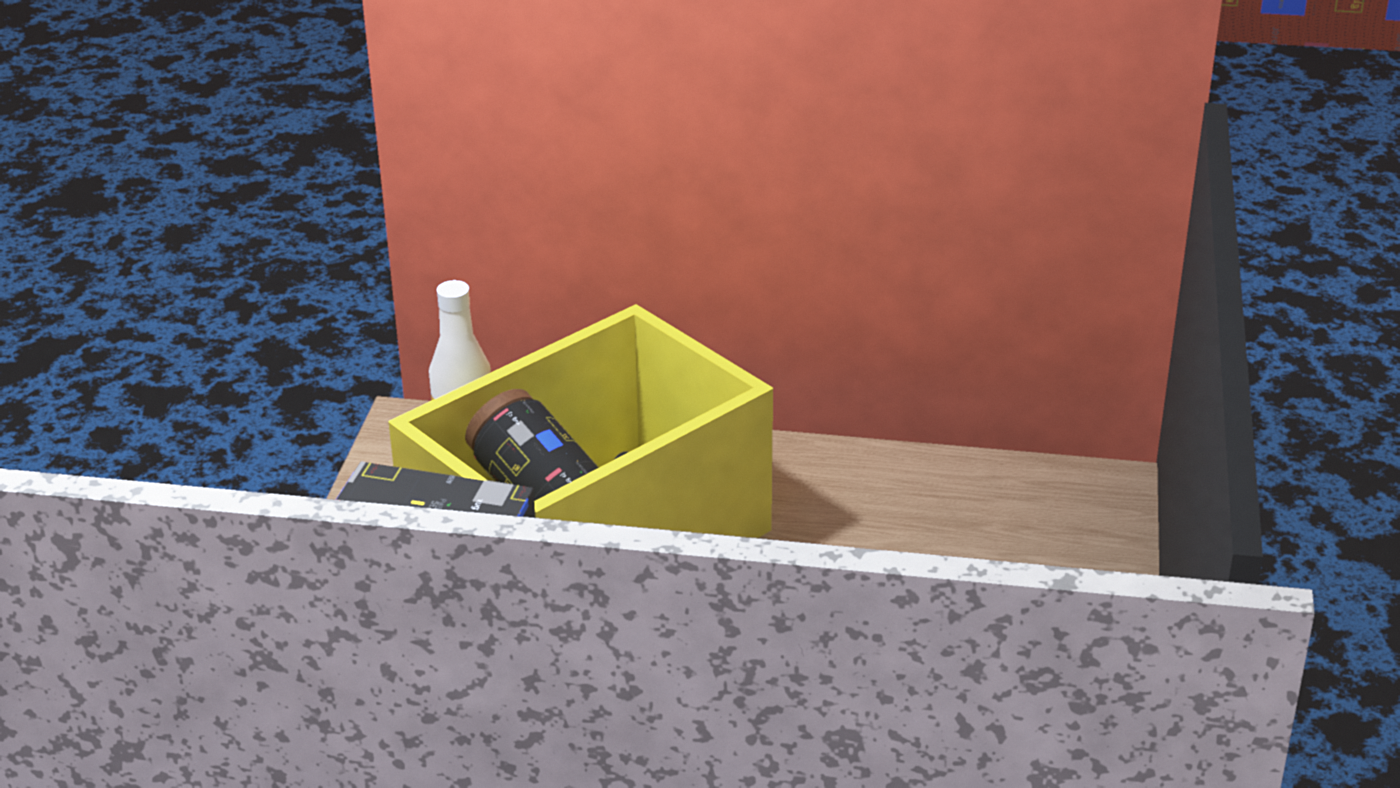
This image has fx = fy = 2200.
<question>For this photo, is the jar near (x=525, y=444) or the surface at (x=500, y=355) closer to the camera? Reply in plain English.</question>
<answer>Of the jar near (x=525, y=444) and the surface at (x=500, y=355), the lower depth value goes to the jar near (x=525, y=444).</answer>
<question>Is the separation between the surface at (x=670, y=406) and the camera under 5 m? Write 1 for yes and 0 for no.</question>
<answer>1</answer>
<question>Where along the depth axis is the surface at (x=670, y=484), counting from the camera? [m] Reply in plain English.</question>
<answer>From the viewpoint of this photo, the surface at (x=670, y=484) is 2.03 m away.</answer>
<question>How far are the surface at (x=670, y=484) and the jar near (x=525, y=444) from each other? [m] Reply in plain English.</question>
<answer>Going straight from the surface at (x=670, y=484) to the jar near (x=525, y=444) covers 0.14 m.</answer>
<question>Please tell me the depth of the surface at (x=503, y=456) as seen from the camera. [m] Reply in plain English.</question>
<answer>The distance from the camera to the surface at (x=503, y=456) is 2.01 m.</answer>
<question>What distance is the surface at (x=667, y=466) from the camera at? [m] Reply in plain English.</question>
<answer>From the lens, the surface at (x=667, y=466) is about 2.02 m away.</answer>
